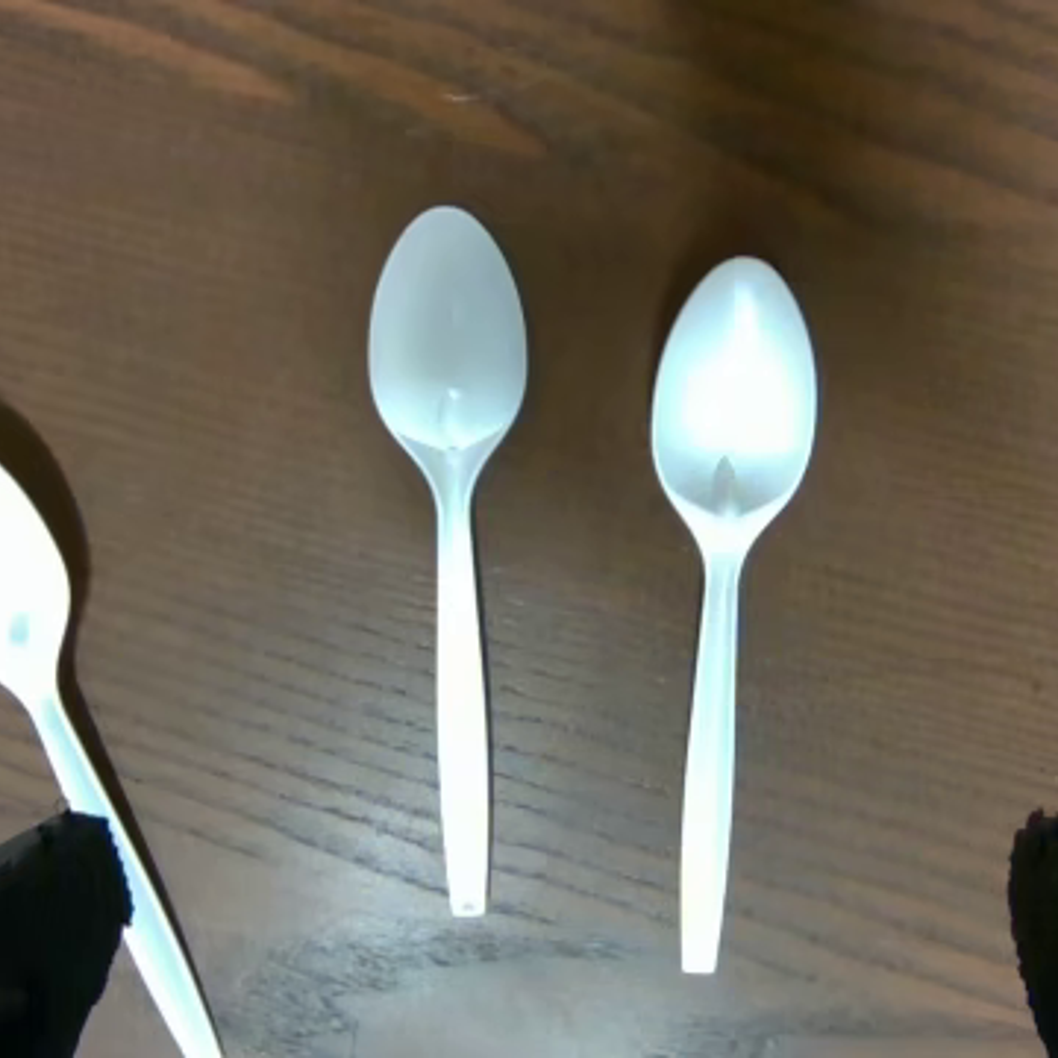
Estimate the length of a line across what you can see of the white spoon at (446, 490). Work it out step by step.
True size ≈ 16.4 cm
Edge pixels: (446, 210), (446, 886)
Size in pixels = 886 − 210 = 676 px
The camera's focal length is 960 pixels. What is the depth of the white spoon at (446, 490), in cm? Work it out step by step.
Depth = focal length × true size / size in pixels = 960 × 16.4 / 676 = 23.3 cm
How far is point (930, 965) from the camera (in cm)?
23.3
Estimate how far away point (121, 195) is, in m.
0.230
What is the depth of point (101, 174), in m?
0.230
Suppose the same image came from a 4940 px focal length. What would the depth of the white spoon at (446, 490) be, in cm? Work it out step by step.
Depth = focal length × true size / size in pixels = 4940 × 16.4 / 676 = 119.8 cm
